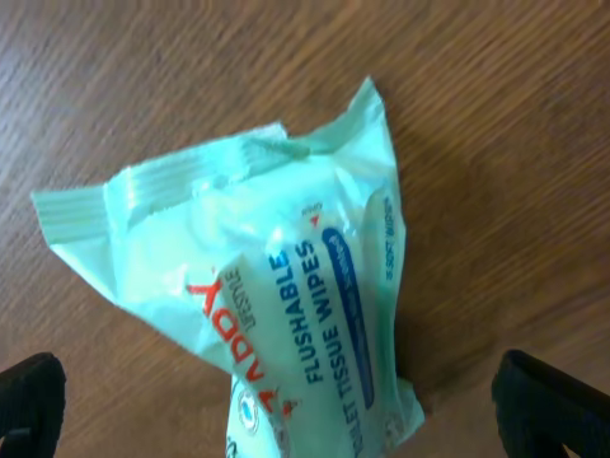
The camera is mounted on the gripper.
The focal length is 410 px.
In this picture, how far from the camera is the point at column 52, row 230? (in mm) Roughly 75 millimetres.
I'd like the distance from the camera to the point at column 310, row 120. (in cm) Roughly 11.3 centimetres.
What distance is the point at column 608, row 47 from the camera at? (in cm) Roughly 10.2 centimetres.
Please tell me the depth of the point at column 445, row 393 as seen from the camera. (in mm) Roughly 151 millimetres.
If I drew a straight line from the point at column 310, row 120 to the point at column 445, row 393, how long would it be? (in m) Roughly 0.109 metres.
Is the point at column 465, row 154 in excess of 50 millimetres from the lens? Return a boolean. True
